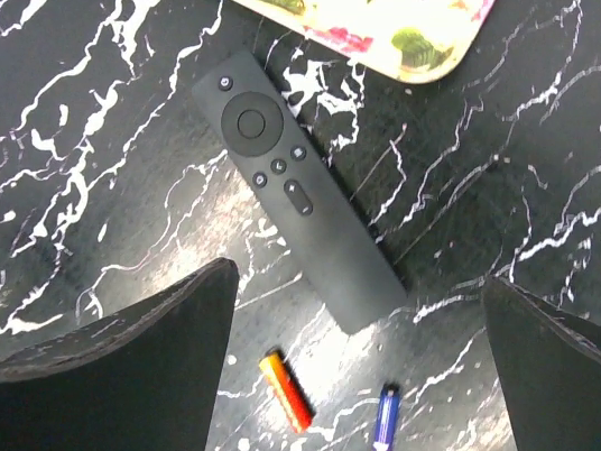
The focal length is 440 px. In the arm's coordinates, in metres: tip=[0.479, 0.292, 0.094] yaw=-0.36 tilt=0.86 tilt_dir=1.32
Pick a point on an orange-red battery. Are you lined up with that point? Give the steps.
Orange-red battery: pixel (286, 389)
Spot straight below the gripper: (376, 268)
Offset right in the picture ≈ -0.048 m
Offset up in the picture ≈ -0.065 m
Picture right, in the arm's axes = (cos(yaw), sin(yaw)) = (cos(-0.36), sin(-0.36)) = (0.936, -0.352)
Picture up, in the arm's axes = (-sin(yaw), cos(yaw)) = (0.352, 0.936)
Move = offset right * picture right + offset up * picture up = -0.048 * (0.936, -0.352) + (-0.065) * (0.352, 0.936) = (-0.068, -0.044) m
Goal = tip + move = (0.479, 0.292) + (-0.068, -0.044) = (0.411, 0.248) m
Distance to move = sqrt((-0.068)^2 + (-0.044)^2) = 0.081 m
Lined up (within 0.02 m)? 0.081 >= 0.02, so no
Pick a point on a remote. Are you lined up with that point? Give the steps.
Remote: pixel (343, 265)
Spot straight below the gripper: (376, 268)
Offset right in the picture ≈ -0.017 m
Offset up in the picture ≈ 0.001 m
Picture right, in the arm's axes = (cos(yaw), sin(yaw)) = (cos(-0.36), sin(-0.36)) = (0.936, -0.352)
Picture up, in the arm's axes = (-sin(yaw), cos(yaw)) = (0.352, 0.936)
Move = offset right * picture right + offset up * picture up = -0.017 * (0.936, -0.352) + 0.001 * (0.352, 0.936) = (-0.016, 0.007) m
Goal = tip + move = (0.479, 0.292) + (-0.016, 0.007) = (0.463, 0.299) m
Distance to move = sqrt((-0.016)^2 + 0.007^2) = 0.017 m
Lined up (within 0.02 m)? 0.017 < 0.02, so yes
